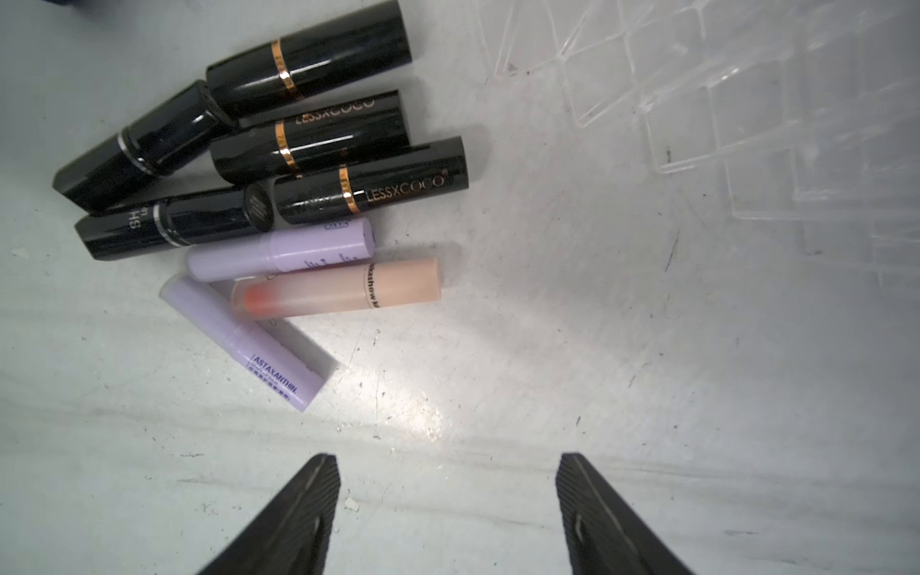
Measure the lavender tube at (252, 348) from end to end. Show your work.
Real size ≈ 8.3 cm
Opposite edges: (168, 280), (314, 397)
Size in the image = √((314 - 168)² + (397 - 280)²) = 187 px
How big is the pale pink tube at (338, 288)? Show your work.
Real size ≈ 9.4 cm
Opposite edges: (232, 300), (439, 278)
Size in the image = √((439 - 232)² + (300 - 278)²) = 208 px
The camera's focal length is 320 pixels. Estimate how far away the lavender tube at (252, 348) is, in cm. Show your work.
Distance from the camera = focal length × real size / size in the image = 320 × 8.3 / 187 = 14.2 cm
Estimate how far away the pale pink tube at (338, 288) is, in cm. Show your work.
Distance from the camera = focal length × real size / size in the image = 320 × 9.4 / 208 = 14.5 cm
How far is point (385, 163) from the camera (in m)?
0.128
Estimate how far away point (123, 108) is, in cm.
14.6
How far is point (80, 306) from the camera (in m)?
0.163
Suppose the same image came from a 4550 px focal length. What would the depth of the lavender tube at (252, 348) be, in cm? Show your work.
Distance from the camera = focal length × real size / size in the image = 4550 × 8.3 / 187 = 202.0 cm
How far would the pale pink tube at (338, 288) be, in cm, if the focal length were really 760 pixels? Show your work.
Distance from the camera = focal length × real size / size in the image = 760 × 9.4 / 208 = 34.3 cm
